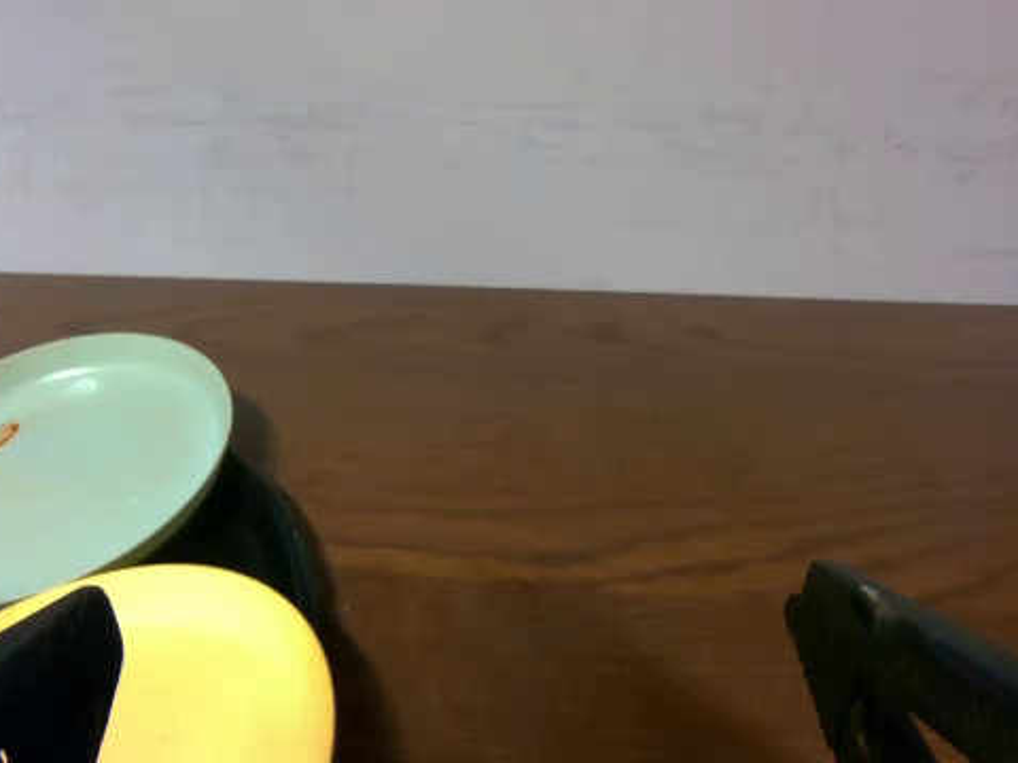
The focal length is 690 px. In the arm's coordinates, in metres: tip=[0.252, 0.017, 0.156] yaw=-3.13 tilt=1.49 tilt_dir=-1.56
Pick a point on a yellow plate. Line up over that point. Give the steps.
Yellow plate: pixel (223, 658)
Spot straight below the gripper: below the picture
Offset right in the picture ≈ -0.079 m
Offset up in the picture ≈ 0.104 m
Picture right, in the arm's axes = (cos(yaw), sin(yaw)) = (cos(-3.13), sin(-3.13)) = (-1.000, -0.012)
Picture up, in the arm's axes = (-sin(yaw), cos(yaw)) = (0.012, -1.000)
Move = offset right × picture right + offset up × picture up = -0.079 × (-1.000, -0.012) + 0.104 × (0.012, -1.000) = (0.080, -0.103) m
Target = tip + move = (0.252, 0.017) + (0.080, -0.103) = (0.332, -0.086) m
Length of the move = √(0.080² + (-0.103)²) = 0.130 m
Lined up before moving (within 0.02 m)? 0.130 ≥ 0.02, so no
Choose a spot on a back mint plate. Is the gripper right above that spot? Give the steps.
Back mint plate: pixel (41, 458)
Spot straight below the gripper: below the picture
Offset right in the picture ≈ -0.210 m
Offset up in the picture ≈ 0.228 m
Picture right, in the arm's axes = (cos(yaw), sin(yaw)) = (cos(-3.13), sin(-3.13)) = (-1.000, -0.012)
Picture up, in the arm's axes = (-sin(yaw), cos(yaw)) = (0.012, -1.000)
Move = offset right × picture right + offset up × picture up = -0.210 × (-1.000, -0.012) + 0.228 × (0.012, -1.000) = (0.213, -0.225) m
Target = tip + move = (0.252, 0.017) + (0.213, -0.225) = (0.465, -0.208) m
Length of the move = √(0.213² + (-0.225)²) = 0.310 m
Lined up (within 0.02 m)? 0.310 ≥ 0.02, so no
